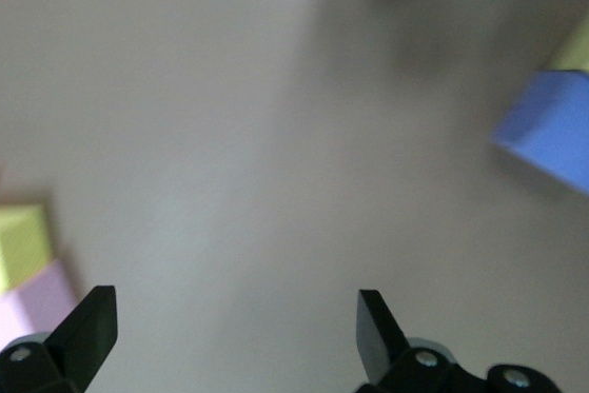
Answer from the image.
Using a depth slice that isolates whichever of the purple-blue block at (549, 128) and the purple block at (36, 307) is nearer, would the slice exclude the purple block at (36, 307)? yes
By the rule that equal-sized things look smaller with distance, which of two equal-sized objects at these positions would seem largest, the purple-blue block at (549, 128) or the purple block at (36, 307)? the purple-blue block
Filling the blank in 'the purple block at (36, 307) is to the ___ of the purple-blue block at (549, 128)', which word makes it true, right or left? left
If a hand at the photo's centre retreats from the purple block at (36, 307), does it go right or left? right
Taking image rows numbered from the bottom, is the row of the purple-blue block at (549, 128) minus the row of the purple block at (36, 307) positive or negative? positive
